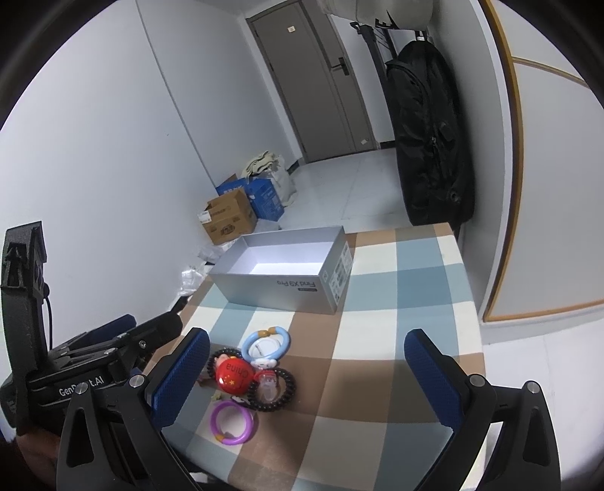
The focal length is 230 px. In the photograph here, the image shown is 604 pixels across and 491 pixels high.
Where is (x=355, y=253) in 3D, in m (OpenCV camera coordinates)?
(0.071, -0.014, 0.346)

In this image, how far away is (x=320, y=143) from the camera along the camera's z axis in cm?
236.9

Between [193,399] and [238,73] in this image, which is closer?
[193,399]

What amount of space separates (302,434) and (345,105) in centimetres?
257.8

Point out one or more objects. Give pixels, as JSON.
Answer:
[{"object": "box", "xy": [283, 270]}]

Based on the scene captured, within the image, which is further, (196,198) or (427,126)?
(196,198)

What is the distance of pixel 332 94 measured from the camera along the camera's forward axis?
194.6cm

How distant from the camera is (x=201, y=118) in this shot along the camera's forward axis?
123.1 centimetres

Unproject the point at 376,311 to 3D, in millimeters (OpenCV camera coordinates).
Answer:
(76, 55, 249)

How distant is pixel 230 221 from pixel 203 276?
32.7 centimetres

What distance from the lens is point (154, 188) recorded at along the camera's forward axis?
0.967m

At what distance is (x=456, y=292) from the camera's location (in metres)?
0.221

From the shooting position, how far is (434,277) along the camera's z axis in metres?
0.252

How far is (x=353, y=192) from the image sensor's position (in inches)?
60.33

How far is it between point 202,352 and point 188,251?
4.107 ft

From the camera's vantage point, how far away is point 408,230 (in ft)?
1.115

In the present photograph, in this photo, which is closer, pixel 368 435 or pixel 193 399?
pixel 368 435

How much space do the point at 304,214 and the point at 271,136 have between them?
115.3 centimetres
